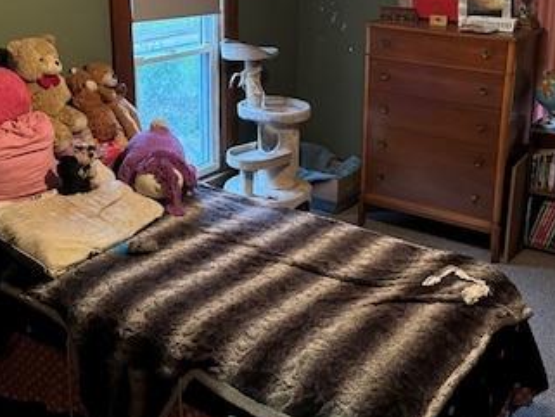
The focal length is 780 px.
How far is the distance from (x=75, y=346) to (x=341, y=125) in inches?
107

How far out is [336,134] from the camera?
480 cm

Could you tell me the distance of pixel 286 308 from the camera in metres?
2.32

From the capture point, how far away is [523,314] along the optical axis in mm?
2430

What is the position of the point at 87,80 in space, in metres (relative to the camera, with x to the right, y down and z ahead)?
(-0.77, -0.53, 3.23)

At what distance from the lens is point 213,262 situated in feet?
8.62

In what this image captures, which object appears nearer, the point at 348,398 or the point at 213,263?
the point at 348,398

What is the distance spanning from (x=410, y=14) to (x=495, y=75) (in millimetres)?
585

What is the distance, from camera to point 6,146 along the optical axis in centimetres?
276

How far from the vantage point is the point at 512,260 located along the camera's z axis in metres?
3.87

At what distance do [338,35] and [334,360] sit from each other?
286cm

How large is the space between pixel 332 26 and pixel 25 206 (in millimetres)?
2404

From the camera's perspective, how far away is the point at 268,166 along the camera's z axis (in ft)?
12.9

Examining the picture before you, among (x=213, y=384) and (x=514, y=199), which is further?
(x=514, y=199)

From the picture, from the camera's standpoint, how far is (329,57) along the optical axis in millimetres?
4624

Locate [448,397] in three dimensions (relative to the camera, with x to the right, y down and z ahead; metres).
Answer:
(0.45, 0.49, 2.04)

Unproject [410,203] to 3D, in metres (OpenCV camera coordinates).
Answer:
(0.69, -0.03, 4.02)

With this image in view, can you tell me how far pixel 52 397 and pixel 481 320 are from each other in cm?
134

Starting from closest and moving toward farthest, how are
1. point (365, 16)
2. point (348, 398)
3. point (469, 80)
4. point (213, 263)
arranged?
point (348, 398)
point (213, 263)
point (469, 80)
point (365, 16)

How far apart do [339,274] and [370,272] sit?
104mm

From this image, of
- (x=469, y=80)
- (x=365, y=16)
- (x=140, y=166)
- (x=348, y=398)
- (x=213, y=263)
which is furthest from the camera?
(x=365, y=16)

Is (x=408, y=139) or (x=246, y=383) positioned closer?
(x=246, y=383)

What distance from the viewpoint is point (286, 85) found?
4690mm
